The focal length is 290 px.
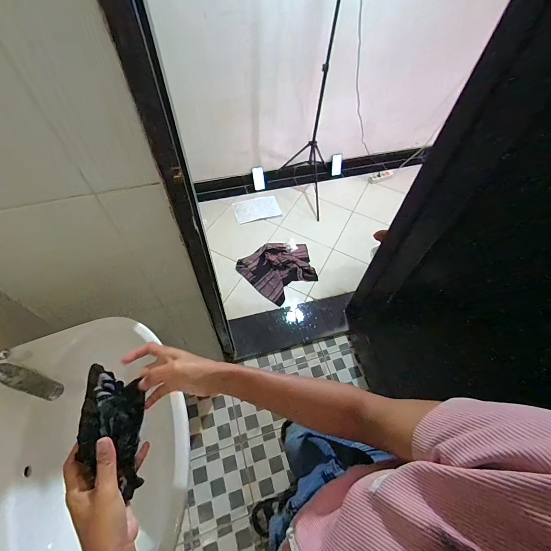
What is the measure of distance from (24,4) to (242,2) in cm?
166.3

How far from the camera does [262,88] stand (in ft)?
5.946

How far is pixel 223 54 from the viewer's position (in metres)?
1.693

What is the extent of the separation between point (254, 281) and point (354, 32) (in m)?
1.553

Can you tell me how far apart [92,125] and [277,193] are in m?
2.036

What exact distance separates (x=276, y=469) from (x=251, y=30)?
224.3 centimetres

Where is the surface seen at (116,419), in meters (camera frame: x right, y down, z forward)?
(-0.196, 0.178, 0.364)

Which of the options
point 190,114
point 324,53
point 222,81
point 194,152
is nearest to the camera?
point 324,53

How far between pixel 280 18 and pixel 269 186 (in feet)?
3.527

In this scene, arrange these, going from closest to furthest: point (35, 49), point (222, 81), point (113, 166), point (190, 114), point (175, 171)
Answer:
1. point (35, 49)
2. point (113, 166)
3. point (175, 171)
4. point (222, 81)
5. point (190, 114)

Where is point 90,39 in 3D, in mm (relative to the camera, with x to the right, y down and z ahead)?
(-211, -270, 327)

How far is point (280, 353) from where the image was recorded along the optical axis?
5.076ft

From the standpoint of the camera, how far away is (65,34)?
317 mm

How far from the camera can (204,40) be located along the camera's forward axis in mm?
1637

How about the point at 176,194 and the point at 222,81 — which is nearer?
the point at 176,194

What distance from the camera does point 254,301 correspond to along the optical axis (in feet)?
5.800

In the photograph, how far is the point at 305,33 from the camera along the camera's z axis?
1.556 metres

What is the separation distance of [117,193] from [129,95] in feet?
0.544

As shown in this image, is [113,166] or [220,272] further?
[220,272]

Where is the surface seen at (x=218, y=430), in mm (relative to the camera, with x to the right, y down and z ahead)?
(-263, 720, 1360)

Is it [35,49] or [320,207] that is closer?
[35,49]

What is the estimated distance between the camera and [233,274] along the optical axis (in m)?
1.839

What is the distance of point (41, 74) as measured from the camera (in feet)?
1.114
